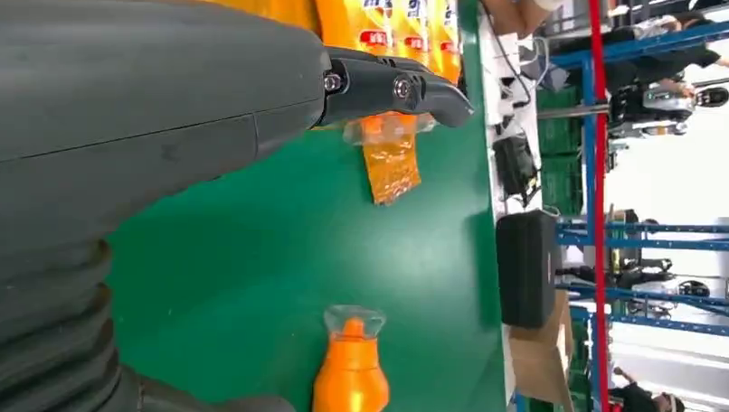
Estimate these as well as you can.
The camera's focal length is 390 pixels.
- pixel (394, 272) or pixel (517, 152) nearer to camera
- Pixel (394, 272)
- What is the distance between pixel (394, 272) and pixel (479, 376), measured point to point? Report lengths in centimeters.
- 37.8 cm
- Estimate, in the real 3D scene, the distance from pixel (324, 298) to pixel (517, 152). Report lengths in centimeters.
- 59.3 cm
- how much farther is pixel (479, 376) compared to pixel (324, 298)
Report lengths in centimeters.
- 33.1 cm
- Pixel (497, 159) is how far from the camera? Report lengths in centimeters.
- 80.6 cm
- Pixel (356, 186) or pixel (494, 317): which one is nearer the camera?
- Pixel (356, 186)
